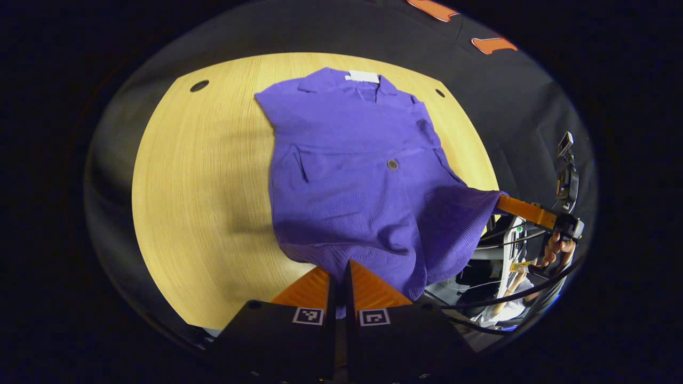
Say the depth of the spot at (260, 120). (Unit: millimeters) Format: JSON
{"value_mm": 280}
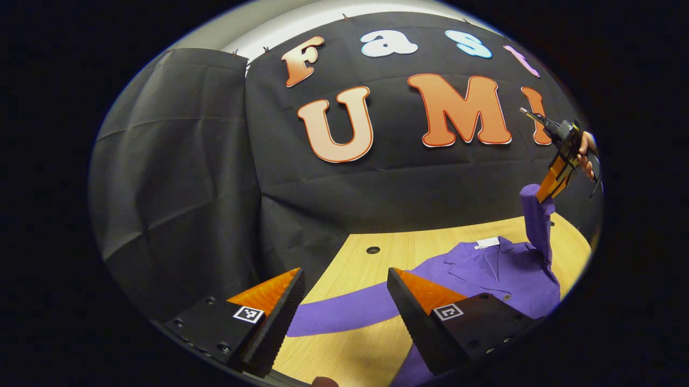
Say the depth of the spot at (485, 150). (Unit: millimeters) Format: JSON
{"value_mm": 457}
